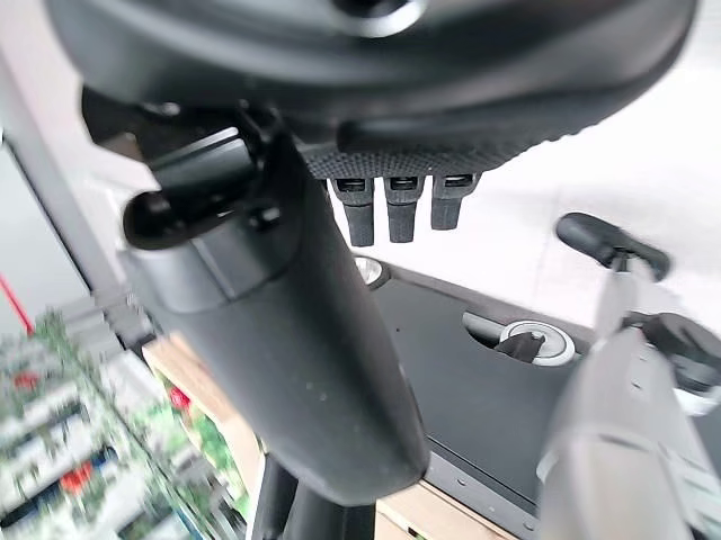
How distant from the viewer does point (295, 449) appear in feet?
0.248

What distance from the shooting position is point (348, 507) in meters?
0.114

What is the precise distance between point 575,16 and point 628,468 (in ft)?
0.833

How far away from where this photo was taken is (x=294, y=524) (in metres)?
0.114

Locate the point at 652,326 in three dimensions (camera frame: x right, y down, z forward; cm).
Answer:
(28.6, 4.6, 32.3)

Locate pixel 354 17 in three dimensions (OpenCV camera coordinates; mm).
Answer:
(0, -30, 38)

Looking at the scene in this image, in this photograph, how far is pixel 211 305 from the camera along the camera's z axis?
52mm

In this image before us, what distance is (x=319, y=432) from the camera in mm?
74

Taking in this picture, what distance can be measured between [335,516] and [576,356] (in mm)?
703

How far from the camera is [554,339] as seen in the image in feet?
2.286

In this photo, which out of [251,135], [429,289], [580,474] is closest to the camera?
[251,135]

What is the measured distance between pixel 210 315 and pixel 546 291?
0.748 metres

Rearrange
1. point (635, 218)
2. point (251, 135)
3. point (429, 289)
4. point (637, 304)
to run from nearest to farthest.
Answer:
point (251, 135), point (637, 304), point (635, 218), point (429, 289)

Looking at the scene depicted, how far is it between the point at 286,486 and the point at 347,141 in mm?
164

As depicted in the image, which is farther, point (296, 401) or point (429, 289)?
point (429, 289)

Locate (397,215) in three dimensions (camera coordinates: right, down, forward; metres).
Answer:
(0.022, -0.036, 0.186)

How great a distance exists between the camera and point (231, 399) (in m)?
0.070

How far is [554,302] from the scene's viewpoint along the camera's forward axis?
68.0cm

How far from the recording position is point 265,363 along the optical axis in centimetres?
6.2

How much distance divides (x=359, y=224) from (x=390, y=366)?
0.102m

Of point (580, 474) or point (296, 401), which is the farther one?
point (580, 474)

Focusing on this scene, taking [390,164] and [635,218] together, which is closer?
[390,164]

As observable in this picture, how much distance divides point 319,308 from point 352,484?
51 millimetres
